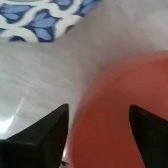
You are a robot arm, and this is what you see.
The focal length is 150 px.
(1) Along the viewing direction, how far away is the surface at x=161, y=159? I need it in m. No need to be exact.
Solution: I'd estimate 0.07 metres.
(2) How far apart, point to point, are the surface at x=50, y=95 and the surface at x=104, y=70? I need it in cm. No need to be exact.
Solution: My estimate is 8 centimetres.
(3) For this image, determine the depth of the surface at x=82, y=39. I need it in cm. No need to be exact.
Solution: Its depth is about 17 centimetres.
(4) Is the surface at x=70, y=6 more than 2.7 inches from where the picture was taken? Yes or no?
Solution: Yes.
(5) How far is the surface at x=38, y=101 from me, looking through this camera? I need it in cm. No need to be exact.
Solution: The camera is 21 centimetres from the surface at x=38, y=101.
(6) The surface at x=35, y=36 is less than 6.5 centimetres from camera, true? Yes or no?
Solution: No.
